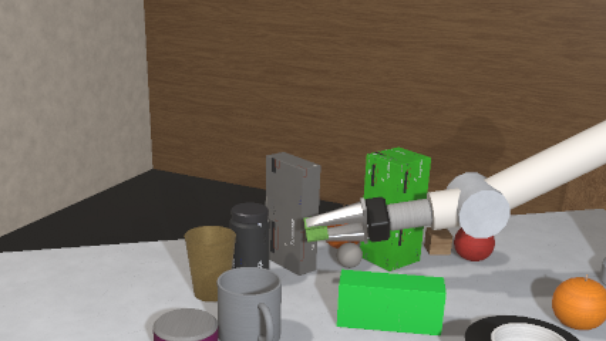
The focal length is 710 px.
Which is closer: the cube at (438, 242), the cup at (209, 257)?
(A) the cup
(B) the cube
(A)
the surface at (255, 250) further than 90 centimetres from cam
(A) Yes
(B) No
(A)
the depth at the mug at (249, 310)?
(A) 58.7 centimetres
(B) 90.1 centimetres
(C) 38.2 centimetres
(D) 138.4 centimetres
(B)
